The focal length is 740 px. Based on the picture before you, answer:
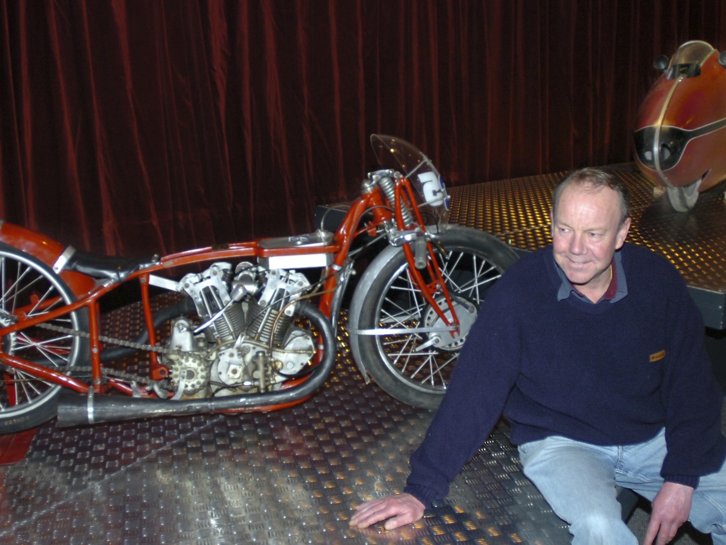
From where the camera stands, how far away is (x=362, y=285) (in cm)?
217

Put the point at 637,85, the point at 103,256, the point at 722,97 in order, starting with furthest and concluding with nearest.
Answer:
the point at 637,85 → the point at 722,97 → the point at 103,256

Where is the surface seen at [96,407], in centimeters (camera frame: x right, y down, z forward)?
(-71, 36, 195)

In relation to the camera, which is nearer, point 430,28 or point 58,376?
point 58,376

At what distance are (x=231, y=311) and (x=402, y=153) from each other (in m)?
0.70

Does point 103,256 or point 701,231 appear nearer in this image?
point 103,256

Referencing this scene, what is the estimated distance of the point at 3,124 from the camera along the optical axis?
9.06 ft

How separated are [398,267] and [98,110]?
153 centimetres

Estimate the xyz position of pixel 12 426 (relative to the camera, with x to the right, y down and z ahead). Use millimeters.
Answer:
(-984, 431, 2050)

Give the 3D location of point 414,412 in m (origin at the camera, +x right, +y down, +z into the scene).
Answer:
(0.15, 0.42, 2.20)

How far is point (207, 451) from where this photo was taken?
78.8 inches

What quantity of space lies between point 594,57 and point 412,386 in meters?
3.25

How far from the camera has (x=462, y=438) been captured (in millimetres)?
1576

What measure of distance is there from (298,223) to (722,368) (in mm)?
1950

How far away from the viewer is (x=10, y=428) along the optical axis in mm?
2048

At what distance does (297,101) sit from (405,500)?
2316mm

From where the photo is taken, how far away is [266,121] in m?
3.38

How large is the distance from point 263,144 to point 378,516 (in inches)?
87.4

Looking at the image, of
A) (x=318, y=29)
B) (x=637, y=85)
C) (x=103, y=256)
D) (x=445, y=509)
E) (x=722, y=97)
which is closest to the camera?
(x=445, y=509)

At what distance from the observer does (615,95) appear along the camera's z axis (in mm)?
4832

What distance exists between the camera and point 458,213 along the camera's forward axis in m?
3.19

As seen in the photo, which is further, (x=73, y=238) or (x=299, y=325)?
(x=73, y=238)

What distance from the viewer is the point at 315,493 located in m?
1.80
